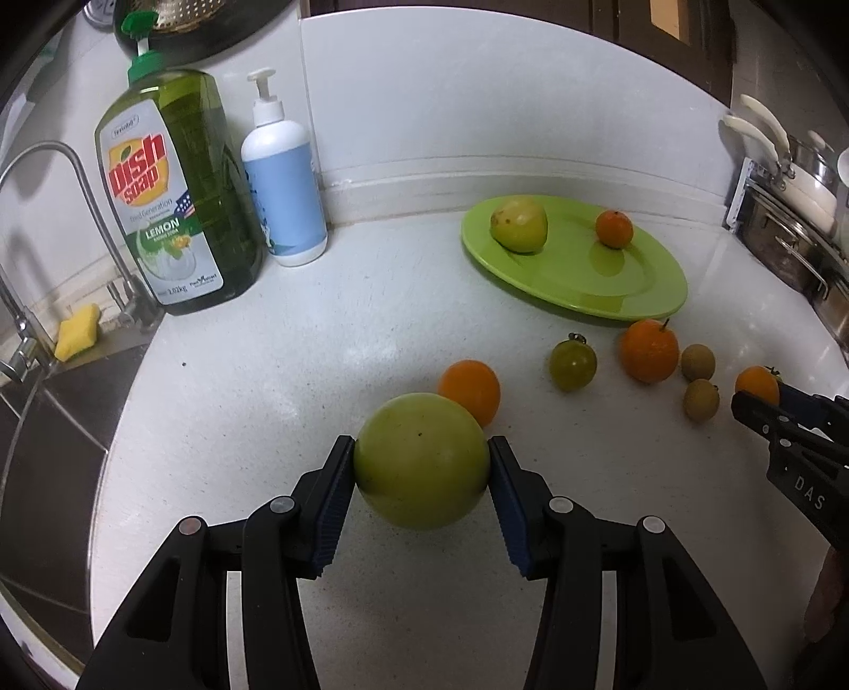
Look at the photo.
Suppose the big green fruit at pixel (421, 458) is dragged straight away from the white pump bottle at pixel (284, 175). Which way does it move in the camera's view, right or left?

Right.

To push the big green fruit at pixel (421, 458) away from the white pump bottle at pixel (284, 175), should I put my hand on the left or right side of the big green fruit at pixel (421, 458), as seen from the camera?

Left.

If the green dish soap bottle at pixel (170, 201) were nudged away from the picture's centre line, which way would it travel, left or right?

Left.

